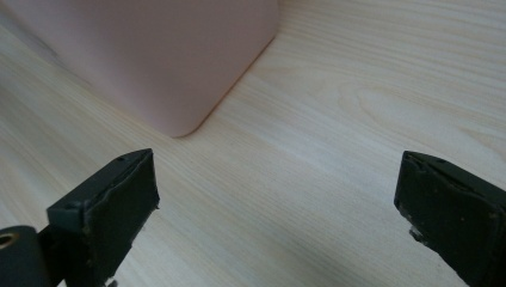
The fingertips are 6cm off the table.
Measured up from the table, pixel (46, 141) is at 0cm.
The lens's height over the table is 16cm.
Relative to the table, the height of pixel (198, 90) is 3cm.
